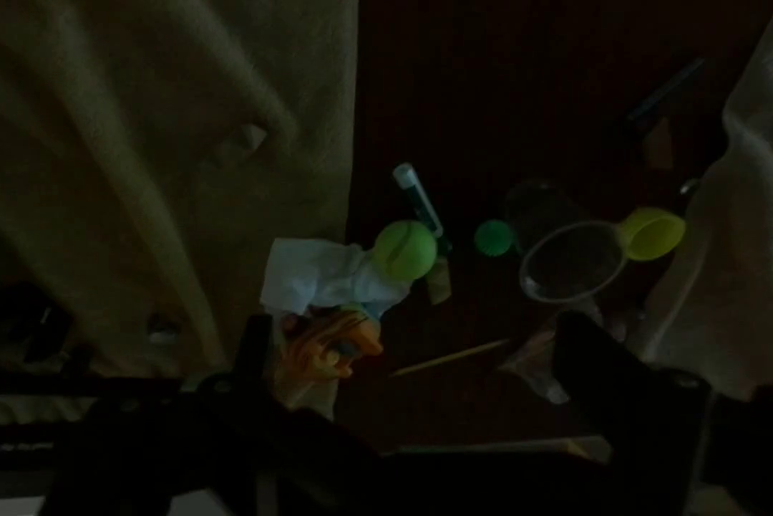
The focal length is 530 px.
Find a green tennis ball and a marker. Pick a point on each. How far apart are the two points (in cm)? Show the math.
Green tennis ball: at (405, 250), depth ≈ 51.4 cm
Marker: at (419, 198), depth ≈ 51.6 cm
Gap in the image plane ≈ 5.3 cm
Depth gap = 51.6 - 51.4 = 0.2 cm
Distance = sqrt(gap in the image plane^2 + depth gap^2) = sqrt(5.3^2 + 0.2^2) = 5.3 cm
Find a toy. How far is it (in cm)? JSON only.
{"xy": [331, 346], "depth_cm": 59.3}
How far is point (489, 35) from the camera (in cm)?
43.4
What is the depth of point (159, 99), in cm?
43.7
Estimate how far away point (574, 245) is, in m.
0.49
